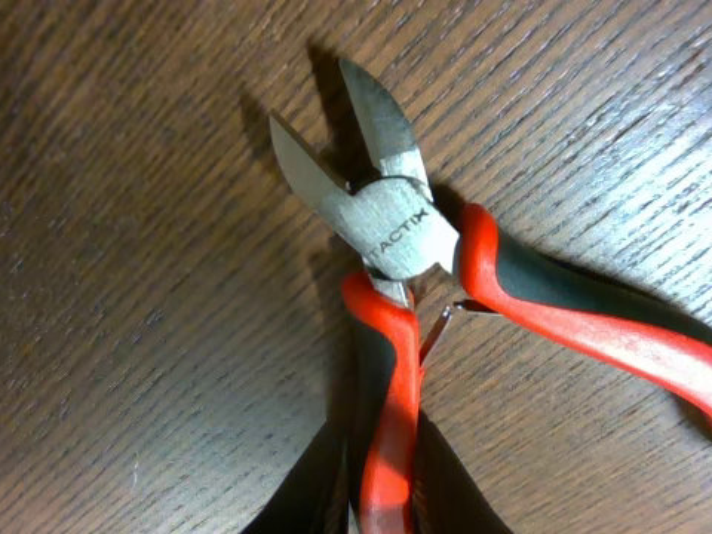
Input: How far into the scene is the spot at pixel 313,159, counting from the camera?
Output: 7.1cm
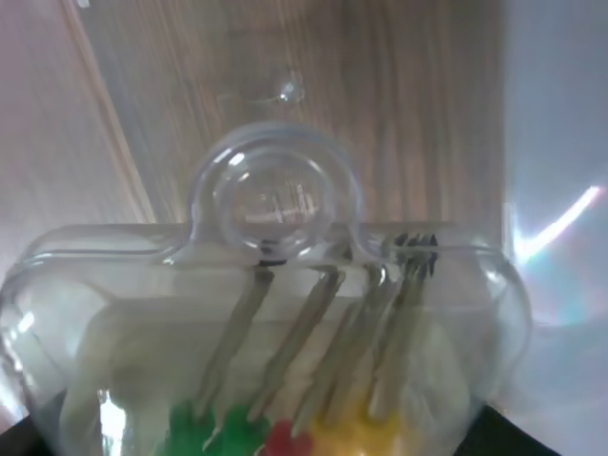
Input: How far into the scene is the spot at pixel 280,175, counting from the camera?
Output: 18.7cm
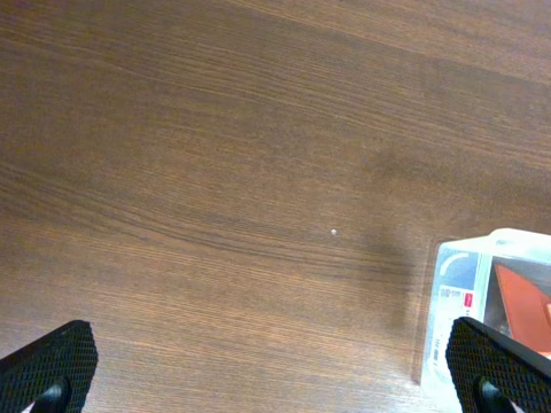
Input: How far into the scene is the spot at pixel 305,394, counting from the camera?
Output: 38.0cm
